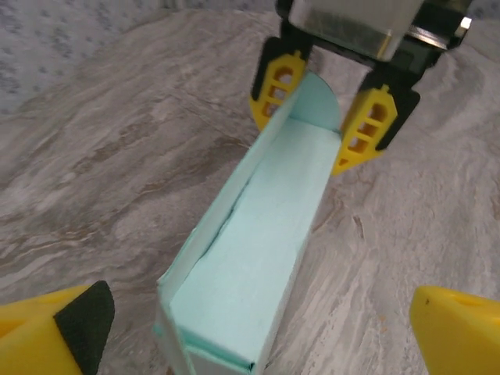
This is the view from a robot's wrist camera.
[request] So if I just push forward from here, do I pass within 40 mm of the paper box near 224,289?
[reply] yes
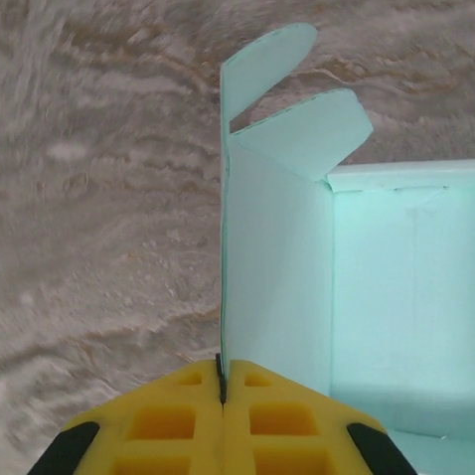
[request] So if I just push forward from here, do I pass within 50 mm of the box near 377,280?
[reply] no
